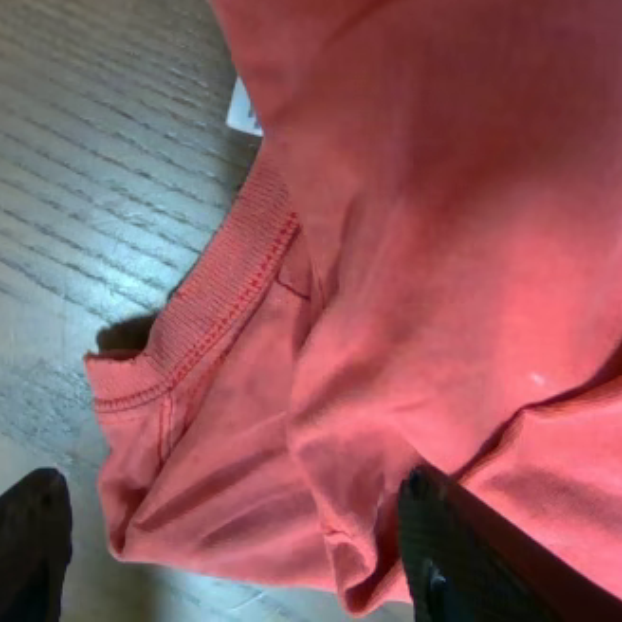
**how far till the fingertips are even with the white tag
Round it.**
4in.

